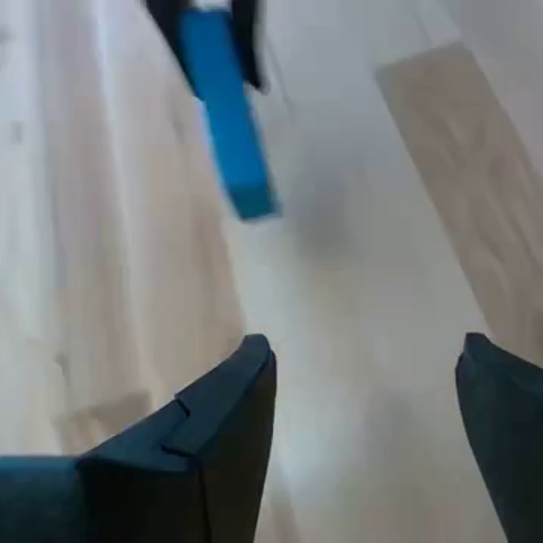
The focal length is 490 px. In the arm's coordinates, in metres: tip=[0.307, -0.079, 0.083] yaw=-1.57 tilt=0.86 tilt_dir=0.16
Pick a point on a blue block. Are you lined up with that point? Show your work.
Blue block: pixel (210, 53)
Spot straight below the gripper: (386, 424)
Error right in the image ≈ -0.041 m
Error up in the image ≈ 0.095 m
Image right, in the arm's axes = (cos(yaw), sin(yaw)) = (cos(-1.57), sin(-1.57)) = (0.001, -1.000)
Image up, in the arm's axes = (-sin(yaw), cos(yaw)) = (1.000, 0.001)
Move = error right · image right + error up · image up = -0.041 · (0.001, -1.000) + 0.095 · (1.000, 0.001) = (0.095, 0.041) m
New position = tip + move = (0.307, -0.079) + (0.095, 0.041) = (0.402, -0.038) m
Distance to move = √(0.095² + 0.041²) = 0.103 m
Lined up (within 0.02 m)? 0.103 ≥ 0.02, so no
